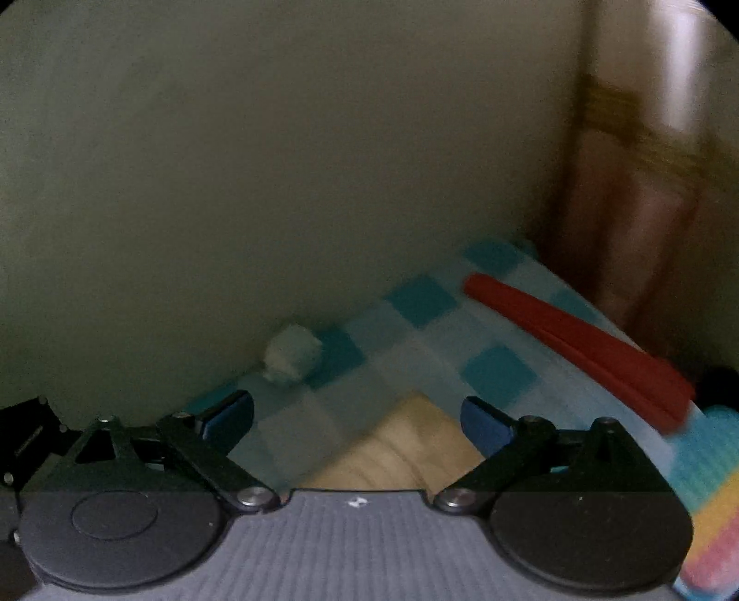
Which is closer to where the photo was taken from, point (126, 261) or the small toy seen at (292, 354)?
point (126, 261)
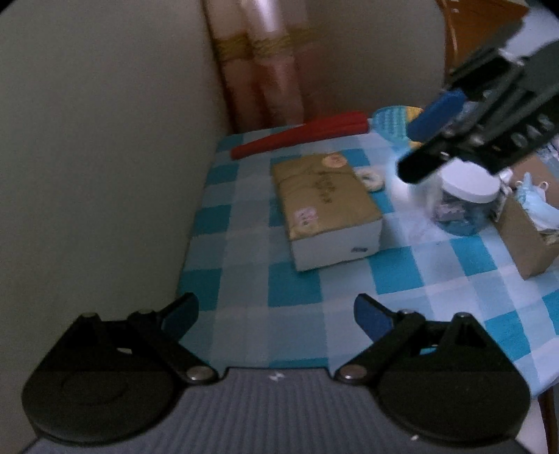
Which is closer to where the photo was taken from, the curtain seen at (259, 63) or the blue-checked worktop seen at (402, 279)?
blue-checked worktop
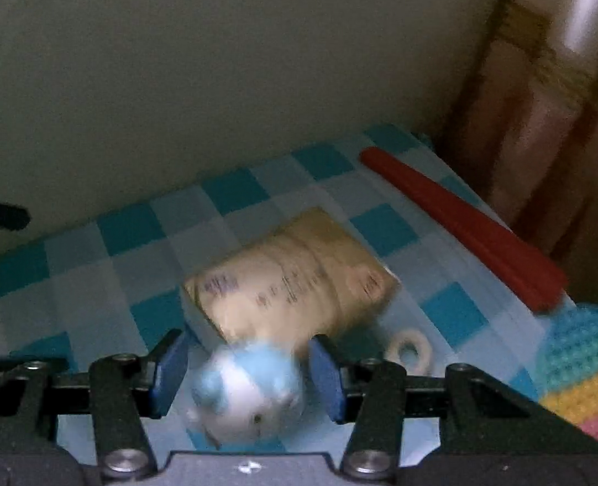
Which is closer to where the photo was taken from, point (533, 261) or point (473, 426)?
point (473, 426)
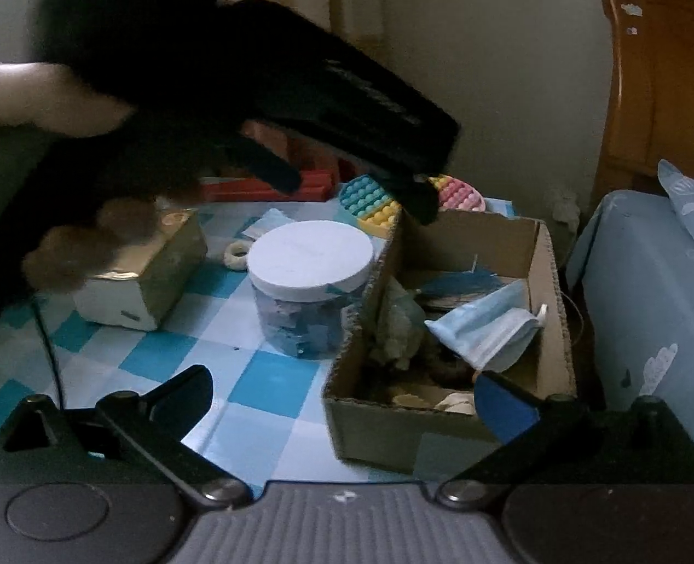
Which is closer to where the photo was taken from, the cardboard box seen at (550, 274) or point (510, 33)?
cardboard box seen at (550, 274)
